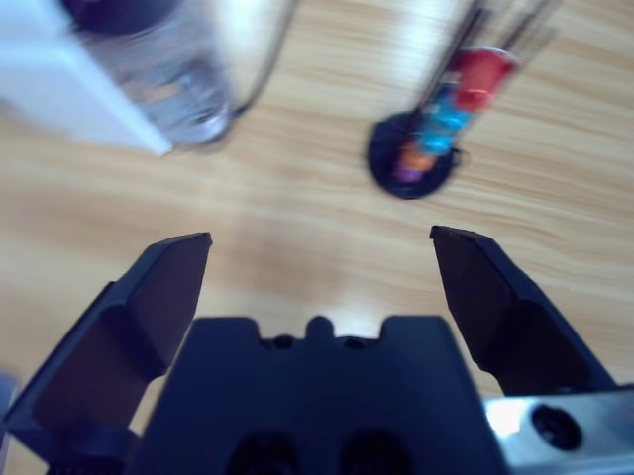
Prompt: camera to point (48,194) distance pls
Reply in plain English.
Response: Point (48,194) sits about 33.8cm away.

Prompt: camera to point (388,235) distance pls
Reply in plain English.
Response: Point (388,235) sits about 34.1cm away.

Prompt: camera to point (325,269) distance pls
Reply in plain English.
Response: Point (325,269) sits about 33.2cm away.

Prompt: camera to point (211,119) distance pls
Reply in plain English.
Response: Point (211,119) sits about 30.5cm away.

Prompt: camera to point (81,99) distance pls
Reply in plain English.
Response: Point (81,99) sits about 25.6cm away.

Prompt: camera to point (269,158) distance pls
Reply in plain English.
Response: Point (269,158) sits about 35.2cm away.

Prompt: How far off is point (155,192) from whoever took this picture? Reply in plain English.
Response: Approximately 34.2cm.

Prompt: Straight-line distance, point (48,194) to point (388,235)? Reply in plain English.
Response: Roughly 40.2cm in a straight line.

